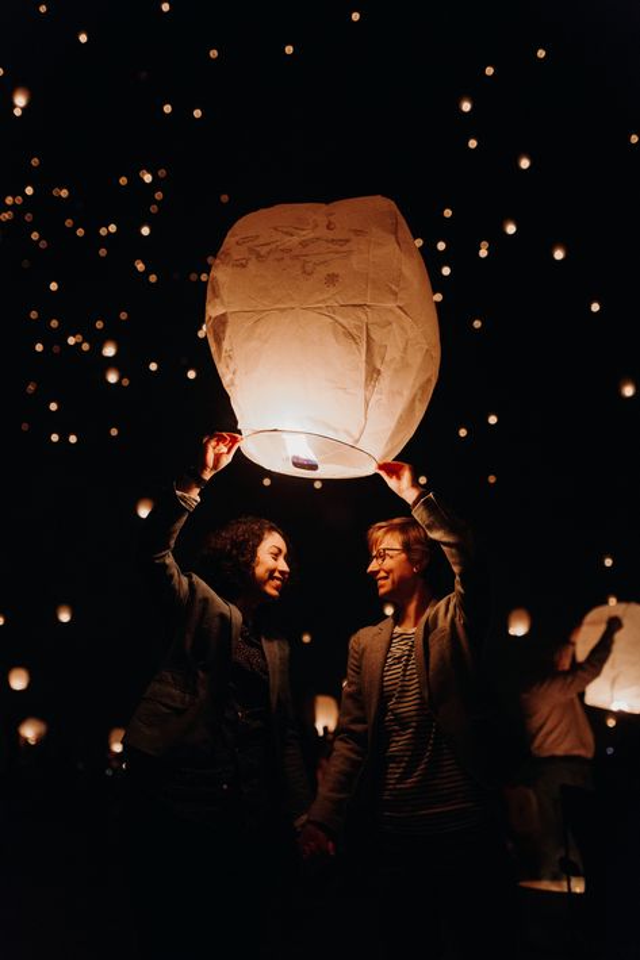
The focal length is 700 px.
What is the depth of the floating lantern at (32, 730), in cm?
616.8
